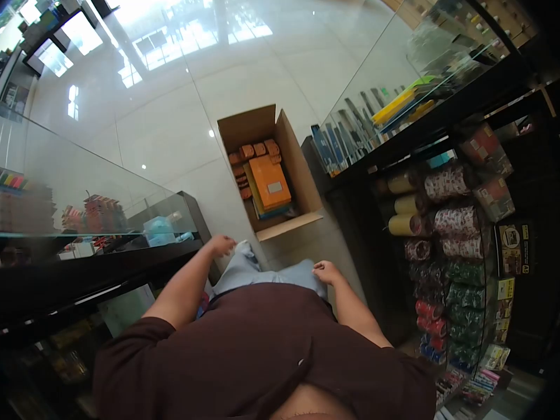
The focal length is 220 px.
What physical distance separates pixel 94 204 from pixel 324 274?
0.77m

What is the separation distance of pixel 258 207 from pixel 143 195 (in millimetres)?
795

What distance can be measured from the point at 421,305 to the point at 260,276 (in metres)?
0.90

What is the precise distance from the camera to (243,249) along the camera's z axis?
4.182 ft

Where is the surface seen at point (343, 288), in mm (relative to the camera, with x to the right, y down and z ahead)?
(184, 221, 565)

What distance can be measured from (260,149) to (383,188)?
2.512 feet

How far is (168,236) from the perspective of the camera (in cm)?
74.2

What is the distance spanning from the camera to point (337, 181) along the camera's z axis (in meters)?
1.20

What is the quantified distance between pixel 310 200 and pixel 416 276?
0.68m

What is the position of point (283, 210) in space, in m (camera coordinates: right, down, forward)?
(0.022, 0.001, 1.384)

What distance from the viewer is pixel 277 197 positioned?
1324 millimetres

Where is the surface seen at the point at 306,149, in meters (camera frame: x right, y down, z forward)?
(0.169, -0.374, 1.296)

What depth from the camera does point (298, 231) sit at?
1392 millimetres

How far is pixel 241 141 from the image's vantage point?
1.18 m

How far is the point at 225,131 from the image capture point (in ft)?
3.42

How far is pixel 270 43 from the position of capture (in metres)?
1.53

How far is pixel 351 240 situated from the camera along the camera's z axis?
1.35 meters

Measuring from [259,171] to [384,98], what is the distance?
873 mm
